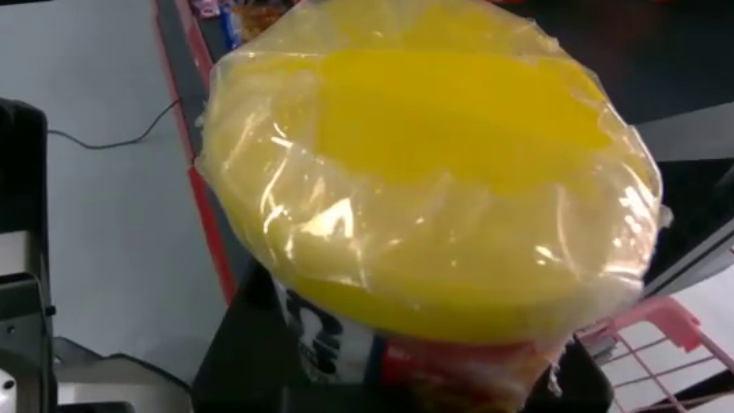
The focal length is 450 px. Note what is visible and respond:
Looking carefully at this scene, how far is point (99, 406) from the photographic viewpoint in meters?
0.65

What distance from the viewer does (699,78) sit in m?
0.23

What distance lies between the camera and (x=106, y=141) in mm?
1223

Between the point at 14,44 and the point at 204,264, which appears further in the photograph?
the point at 14,44

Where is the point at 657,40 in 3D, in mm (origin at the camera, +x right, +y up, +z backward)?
(160, 92, -253)

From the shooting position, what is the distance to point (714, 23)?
0.27 metres

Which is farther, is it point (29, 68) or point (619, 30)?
point (29, 68)

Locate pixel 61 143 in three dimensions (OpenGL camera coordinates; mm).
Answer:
(-884, 182, -1222)

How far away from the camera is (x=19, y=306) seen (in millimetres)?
343

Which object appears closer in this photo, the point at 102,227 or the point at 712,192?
the point at 712,192

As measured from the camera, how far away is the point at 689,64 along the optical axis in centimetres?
24.1

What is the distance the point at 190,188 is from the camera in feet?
3.84

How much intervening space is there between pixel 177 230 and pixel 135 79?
62.8cm

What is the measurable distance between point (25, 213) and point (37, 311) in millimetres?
90

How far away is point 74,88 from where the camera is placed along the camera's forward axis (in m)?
1.34

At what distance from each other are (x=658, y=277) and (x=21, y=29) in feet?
6.50

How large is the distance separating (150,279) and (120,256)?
4.16 inches

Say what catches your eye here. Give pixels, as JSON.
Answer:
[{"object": "yellow lid", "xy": [430, 150]}]
